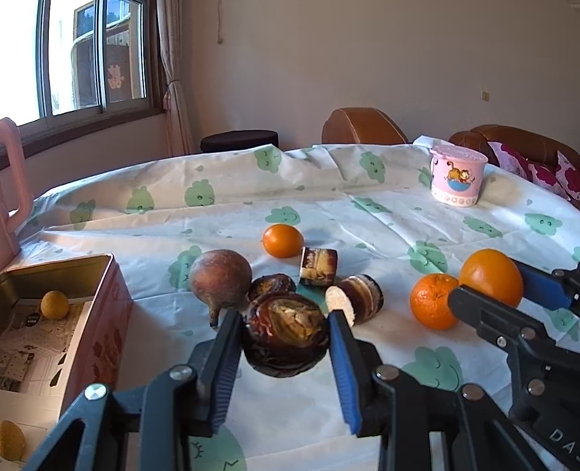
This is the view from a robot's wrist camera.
### Depth estimate for the surface at (98, 69), please.
1. 1.29m 2. 2.68m
1

### What's the distance from my viewpoint to the surface at (350, 367)?
1. 0.05m 2. 0.08m
2

### the camera and the surface at (373, 46) less than 0.9m apart?
1. Yes 2. No
2

### Is the surface at (446, 110) or is the surface at (135, 106) the farther one from the camera?
1. the surface at (446, 110) 2. the surface at (135, 106)
1

